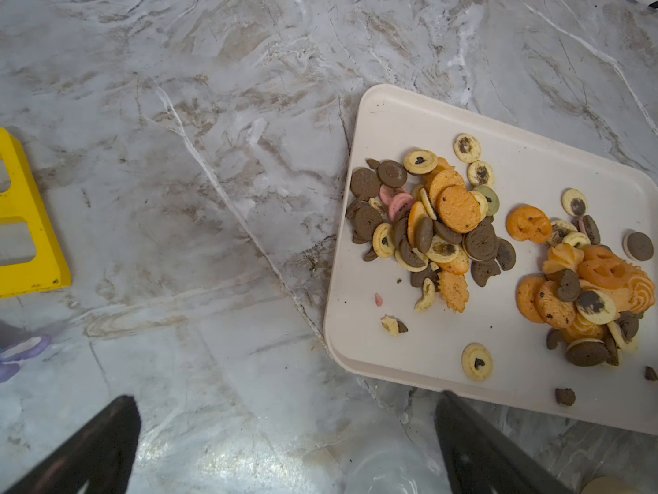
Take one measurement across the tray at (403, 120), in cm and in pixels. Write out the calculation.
Actual size ≈ 27.6 cm
Opposite edges: (491, 402), (544, 137)
Apparent size = √((544 - 491)² + (402 - 137)²) = 270 px
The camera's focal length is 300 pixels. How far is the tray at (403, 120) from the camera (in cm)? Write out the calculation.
Depth = focal length × actual size / apparent size = 300 × 27.6 / 270 = 30.7 cm
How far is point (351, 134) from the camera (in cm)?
30.3
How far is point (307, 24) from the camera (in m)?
0.318
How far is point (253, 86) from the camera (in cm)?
29.2
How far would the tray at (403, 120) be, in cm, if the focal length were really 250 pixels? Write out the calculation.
Depth = focal length × actual size / apparent size = 250 × 27.6 / 270 = 25.6 cm
